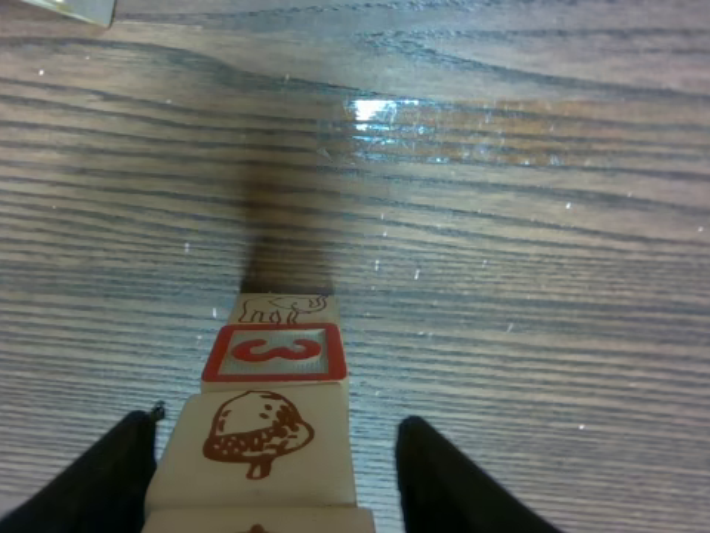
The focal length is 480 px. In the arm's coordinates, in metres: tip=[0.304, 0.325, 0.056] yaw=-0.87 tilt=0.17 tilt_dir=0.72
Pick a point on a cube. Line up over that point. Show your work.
Cube: pixel (258, 453)
Spot straight below the gripper: (289, 323)
Error right in the picture ≈ -0.004 m
Error up in the picture ≈ 0.011 m (as if seen from straight overhead; perspective puts the point's pixel below the landing spot)
Picture right, in the arm's axes = (cos(yaw), sin(yaw)) = (cos(-0.87), sin(-0.87)) = (0.645, -0.764)
Picture up, in the arm's axes = (-sin(yaw), cos(yaw)) = (0.764, 0.645)
Move = error right · picture right + error up · picture up = -0.004 · (0.645, -0.764) + 0.011 · (0.764, 0.645) = (0.006, 0.010) m
New position = tip + move = (0.304, 0.325) + (0.006, 0.010) = (0.310, 0.335) m
Length of the move = √(0.006² + 0.010²) = 0.012 m
Lined up before moving (within 0.02 m)? 0.012 < 0.02, so yes
